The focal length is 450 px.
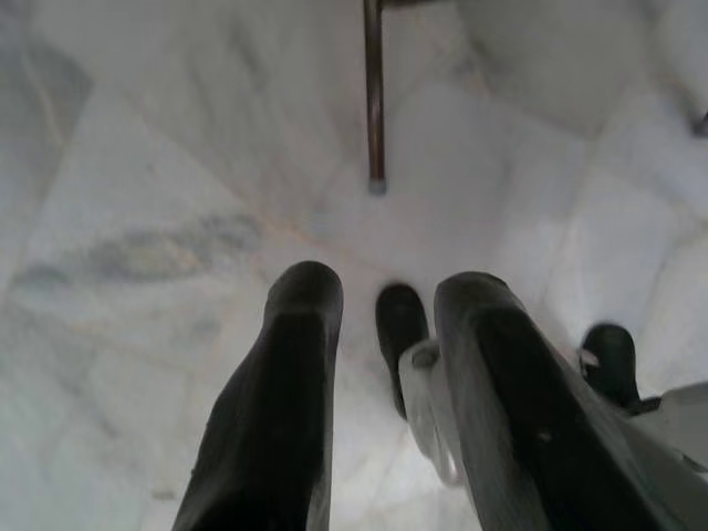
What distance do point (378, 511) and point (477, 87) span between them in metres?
0.613

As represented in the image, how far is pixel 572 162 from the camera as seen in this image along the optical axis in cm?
62.8

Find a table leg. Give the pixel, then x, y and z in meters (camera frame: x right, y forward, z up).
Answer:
[375,101], at (0.024, 0.543, 0.195)

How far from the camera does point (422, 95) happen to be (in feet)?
2.102

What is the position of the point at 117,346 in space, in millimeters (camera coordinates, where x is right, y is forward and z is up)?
(-339, 647, -118)

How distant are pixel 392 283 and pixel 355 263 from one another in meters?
0.058

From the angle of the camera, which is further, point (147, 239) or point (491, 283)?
point (147, 239)

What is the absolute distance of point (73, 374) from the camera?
64.9cm

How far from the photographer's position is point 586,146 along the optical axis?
628mm

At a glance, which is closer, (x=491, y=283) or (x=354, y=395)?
(x=491, y=283)

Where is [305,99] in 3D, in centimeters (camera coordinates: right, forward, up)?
(-7.1, 65.0, 23.6)

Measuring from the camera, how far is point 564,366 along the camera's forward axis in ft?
0.284

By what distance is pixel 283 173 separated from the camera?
2.121ft

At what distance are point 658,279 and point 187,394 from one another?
0.678 metres

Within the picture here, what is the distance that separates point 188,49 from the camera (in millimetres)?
662

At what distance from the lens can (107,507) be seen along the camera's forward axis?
647 mm

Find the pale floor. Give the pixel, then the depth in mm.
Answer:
(143, 200), 659 mm

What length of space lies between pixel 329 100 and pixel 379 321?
12.64 inches
